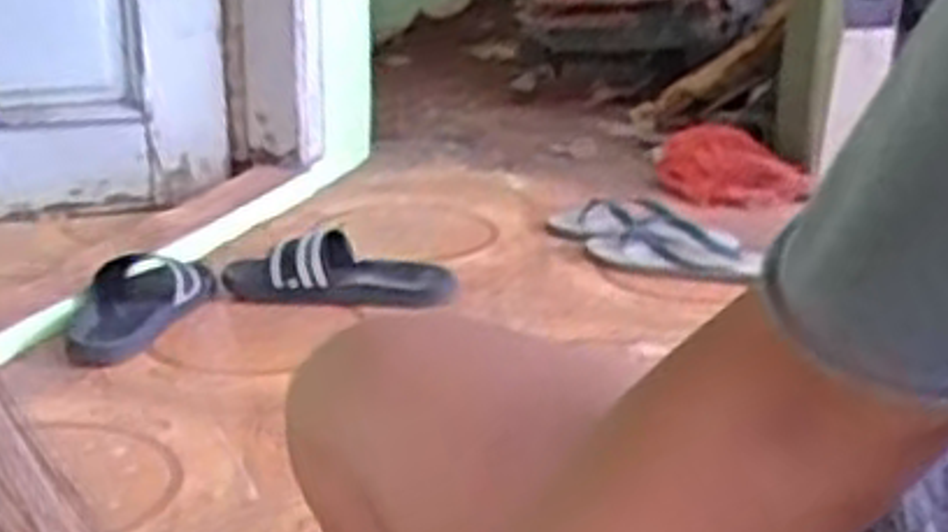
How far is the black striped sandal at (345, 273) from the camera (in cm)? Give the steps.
Opposite edges: (222, 266), (454, 278)
Physical span ≈ 26.5 cm
Span in the image = sqrt((454 - 222)^2 + (278 - 266)^2) = 232 px
Focal length ≈ 1350 px
Depth = focal length * physical span / span in the image = 1350 * 26.5 / 232 = 154.2 cm
